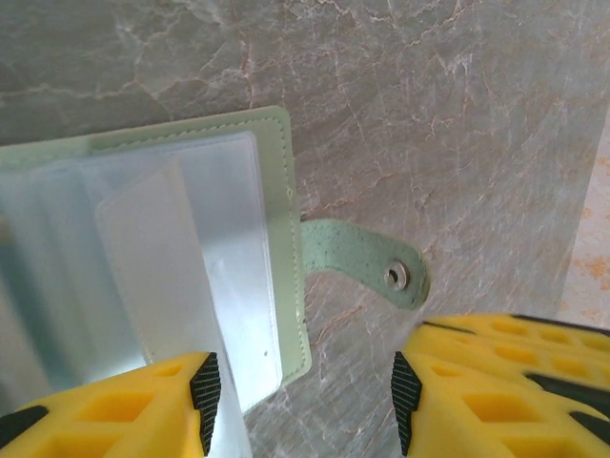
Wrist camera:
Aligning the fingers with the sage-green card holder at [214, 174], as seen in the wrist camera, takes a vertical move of 39 mm up.
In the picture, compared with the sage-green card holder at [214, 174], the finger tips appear lower.
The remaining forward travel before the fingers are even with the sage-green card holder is 35 mm.
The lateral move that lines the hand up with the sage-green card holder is 27 mm to the left.
